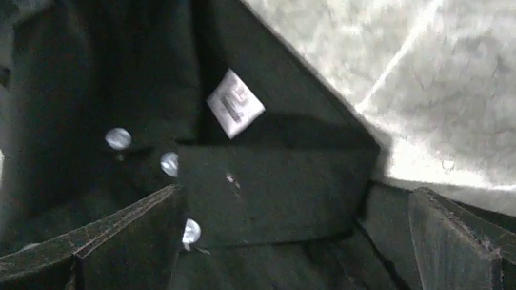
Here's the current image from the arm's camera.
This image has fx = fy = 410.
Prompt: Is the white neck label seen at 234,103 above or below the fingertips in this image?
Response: above

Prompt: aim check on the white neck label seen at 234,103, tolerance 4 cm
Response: nope

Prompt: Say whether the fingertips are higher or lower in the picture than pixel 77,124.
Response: lower

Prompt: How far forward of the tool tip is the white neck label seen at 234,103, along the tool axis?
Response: 9 cm

